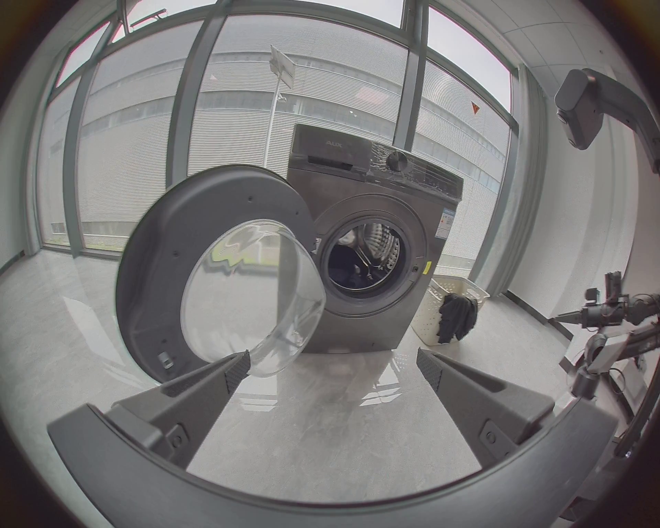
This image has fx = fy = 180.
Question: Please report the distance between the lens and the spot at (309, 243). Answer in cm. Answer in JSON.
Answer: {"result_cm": 45}

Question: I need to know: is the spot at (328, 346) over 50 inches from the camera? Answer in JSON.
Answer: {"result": false}

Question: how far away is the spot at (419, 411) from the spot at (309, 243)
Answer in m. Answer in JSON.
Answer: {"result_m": 0.77}

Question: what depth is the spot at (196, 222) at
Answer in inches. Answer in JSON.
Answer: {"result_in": 7}

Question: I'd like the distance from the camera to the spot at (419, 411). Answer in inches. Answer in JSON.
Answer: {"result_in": 21}

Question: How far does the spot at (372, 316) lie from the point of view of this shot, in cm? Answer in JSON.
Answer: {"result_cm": 70}

